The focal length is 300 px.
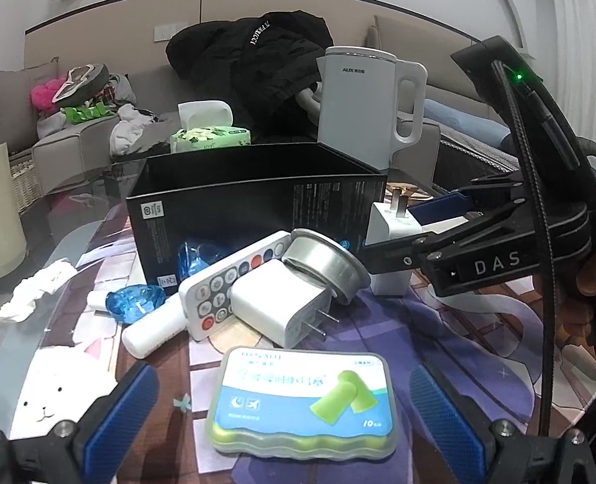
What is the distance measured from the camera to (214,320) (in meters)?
0.16

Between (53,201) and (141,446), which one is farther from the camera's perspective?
(53,201)

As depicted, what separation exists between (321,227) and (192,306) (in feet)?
0.35

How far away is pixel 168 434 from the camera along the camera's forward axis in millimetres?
105

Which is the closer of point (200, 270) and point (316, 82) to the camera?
point (200, 270)

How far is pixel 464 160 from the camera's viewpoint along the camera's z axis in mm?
990

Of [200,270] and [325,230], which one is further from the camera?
[325,230]

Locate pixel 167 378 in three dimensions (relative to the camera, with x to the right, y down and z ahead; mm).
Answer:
(-67, 69, 132)

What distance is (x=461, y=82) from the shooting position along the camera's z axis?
1.50 m

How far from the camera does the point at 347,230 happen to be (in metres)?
0.22

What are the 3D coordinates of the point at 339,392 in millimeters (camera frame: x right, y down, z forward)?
(18, 63, 115)

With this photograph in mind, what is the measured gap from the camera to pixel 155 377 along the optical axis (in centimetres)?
9.9

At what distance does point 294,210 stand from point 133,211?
10.2 cm

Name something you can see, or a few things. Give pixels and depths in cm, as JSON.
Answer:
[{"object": "open black rectangular cardboard box", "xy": [258, 210], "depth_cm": 18.9}]

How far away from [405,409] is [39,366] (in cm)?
21.4

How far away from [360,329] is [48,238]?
358 mm

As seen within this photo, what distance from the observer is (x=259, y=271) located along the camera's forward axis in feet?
0.57

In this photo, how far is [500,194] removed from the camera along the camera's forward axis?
0.17 m
